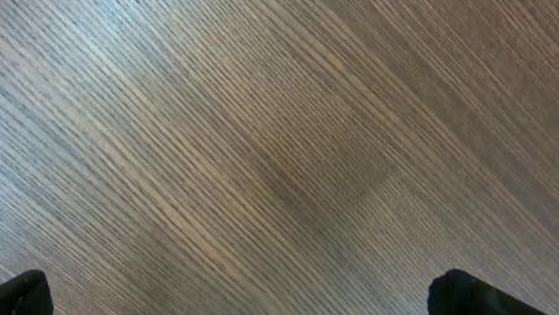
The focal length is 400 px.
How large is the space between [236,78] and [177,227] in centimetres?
7.5

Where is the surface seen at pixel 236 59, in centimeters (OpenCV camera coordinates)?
(-2.0, -4.5, 18.2)

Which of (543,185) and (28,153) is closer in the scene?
(28,153)

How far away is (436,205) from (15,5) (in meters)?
0.218

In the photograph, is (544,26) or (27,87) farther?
(544,26)

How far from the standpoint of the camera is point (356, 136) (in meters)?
0.197

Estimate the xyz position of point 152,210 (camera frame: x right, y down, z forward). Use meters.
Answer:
(-0.059, 0.025, 0.183)

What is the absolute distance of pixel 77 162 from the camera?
174 millimetres

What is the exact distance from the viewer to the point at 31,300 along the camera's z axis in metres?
0.083

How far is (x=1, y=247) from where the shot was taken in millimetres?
172

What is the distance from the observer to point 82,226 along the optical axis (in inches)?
7.02

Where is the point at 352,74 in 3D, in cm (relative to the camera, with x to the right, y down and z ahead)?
(3.4, -3.9, 19.3)

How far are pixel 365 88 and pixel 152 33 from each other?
10.3cm

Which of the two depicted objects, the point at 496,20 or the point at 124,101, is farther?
the point at 496,20

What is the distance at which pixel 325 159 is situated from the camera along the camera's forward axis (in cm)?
19.6

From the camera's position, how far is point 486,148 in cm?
21.1

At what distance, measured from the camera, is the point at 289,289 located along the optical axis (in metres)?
0.201

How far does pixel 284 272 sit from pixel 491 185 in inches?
4.54

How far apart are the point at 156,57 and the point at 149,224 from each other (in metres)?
0.077

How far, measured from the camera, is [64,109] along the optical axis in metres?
0.171

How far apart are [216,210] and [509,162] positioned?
15.1 cm
